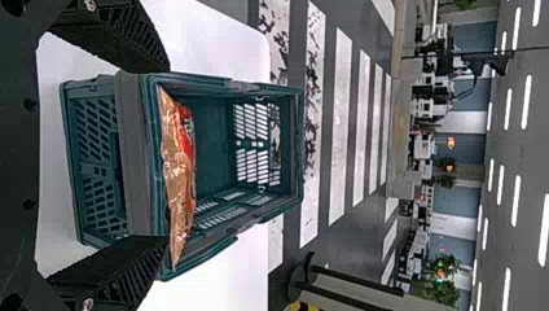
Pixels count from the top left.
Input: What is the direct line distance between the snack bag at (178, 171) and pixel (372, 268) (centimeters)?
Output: About 619.8 centimeters, straight-line.
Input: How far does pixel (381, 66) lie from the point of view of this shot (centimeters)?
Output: 499.8 centimeters or so.
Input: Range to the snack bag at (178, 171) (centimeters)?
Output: It's 27.3 centimeters away.
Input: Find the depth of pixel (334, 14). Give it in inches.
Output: Looks like 117.6 inches.
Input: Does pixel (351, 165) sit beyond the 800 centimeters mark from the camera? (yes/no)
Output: No
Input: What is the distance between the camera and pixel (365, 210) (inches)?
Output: Approximately 188.3 inches.
